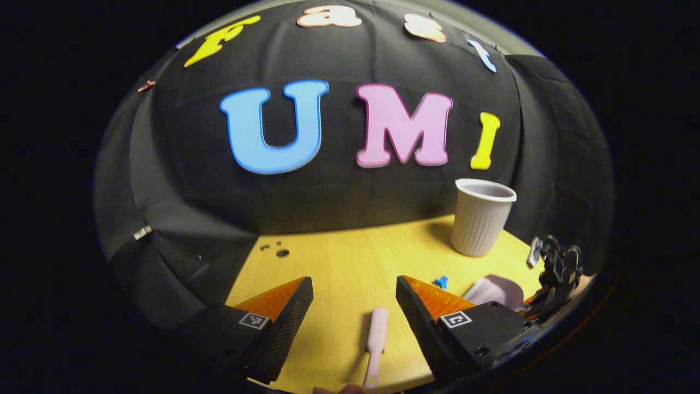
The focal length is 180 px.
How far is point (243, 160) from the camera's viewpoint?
464 mm

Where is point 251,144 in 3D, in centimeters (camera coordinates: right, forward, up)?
(-29.5, 44.7, 19.1)

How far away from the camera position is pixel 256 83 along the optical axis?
1.157 ft

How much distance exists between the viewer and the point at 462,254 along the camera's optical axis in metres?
0.473

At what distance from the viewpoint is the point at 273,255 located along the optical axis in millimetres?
551

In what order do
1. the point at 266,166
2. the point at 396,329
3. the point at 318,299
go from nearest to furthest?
the point at 396,329, the point at 318,299, the point at 266,166

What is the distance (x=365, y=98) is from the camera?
44.7 cm

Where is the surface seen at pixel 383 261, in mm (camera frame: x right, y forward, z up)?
(108, 511, -217)

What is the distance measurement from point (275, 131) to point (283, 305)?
0.502 metres

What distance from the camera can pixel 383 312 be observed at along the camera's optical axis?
0.291 metres

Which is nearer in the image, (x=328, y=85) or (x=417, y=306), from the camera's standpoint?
(x=417, y=306)

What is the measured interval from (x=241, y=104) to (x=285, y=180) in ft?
1.065

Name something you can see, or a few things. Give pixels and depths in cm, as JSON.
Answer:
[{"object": "blue scrap", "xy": [441, 282], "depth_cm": 37.5}, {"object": "bin", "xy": [481, 219], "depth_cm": 41.5}]

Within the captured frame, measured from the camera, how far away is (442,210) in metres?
0.709

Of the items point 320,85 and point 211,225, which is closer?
point 320,85

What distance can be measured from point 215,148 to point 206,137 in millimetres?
59

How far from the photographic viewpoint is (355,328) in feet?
0.942

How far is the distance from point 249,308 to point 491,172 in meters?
1.012
